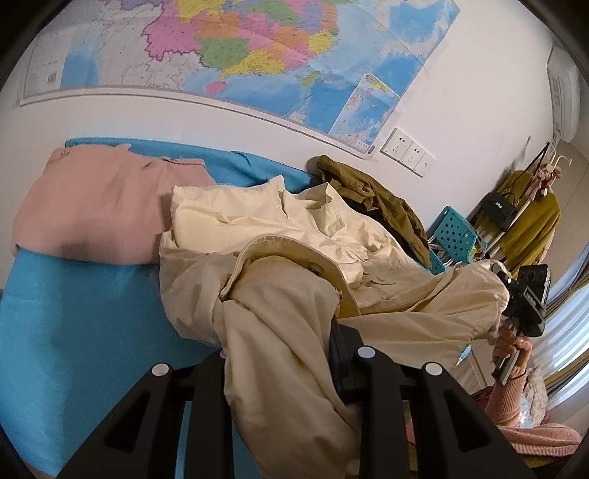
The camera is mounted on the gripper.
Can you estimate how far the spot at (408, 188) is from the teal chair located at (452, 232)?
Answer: 38.1 cm
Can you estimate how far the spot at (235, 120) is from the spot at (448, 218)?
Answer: 96.0 cm
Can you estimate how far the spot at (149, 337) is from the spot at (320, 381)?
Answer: 18.4 cm
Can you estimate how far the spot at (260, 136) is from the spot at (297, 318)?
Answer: 43.7 cm
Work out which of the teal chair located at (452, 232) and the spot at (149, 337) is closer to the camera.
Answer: the spot at (149, 337)
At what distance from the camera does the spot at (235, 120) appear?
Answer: 37.7 cm
